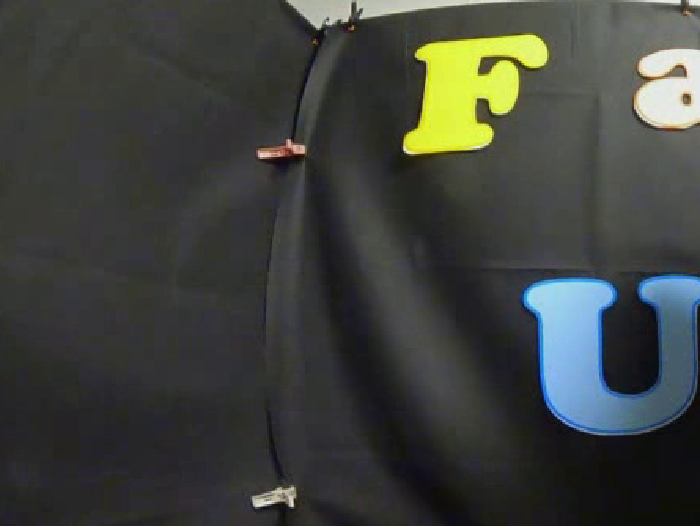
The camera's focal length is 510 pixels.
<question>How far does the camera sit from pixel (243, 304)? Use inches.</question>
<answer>33.8 in, roughly.</answer>
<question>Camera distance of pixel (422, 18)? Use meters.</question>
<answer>It's roughly 0.999 m from the lens.</answer>
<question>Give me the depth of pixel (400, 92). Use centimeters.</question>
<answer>95.7 cm.</answer>
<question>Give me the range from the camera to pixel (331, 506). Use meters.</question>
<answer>About 0.860 m.</answer>
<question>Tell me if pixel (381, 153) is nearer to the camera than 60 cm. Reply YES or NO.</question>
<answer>NO</answer>
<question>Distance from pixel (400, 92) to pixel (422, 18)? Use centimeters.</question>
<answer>Close to 23.1 cm.</answer>
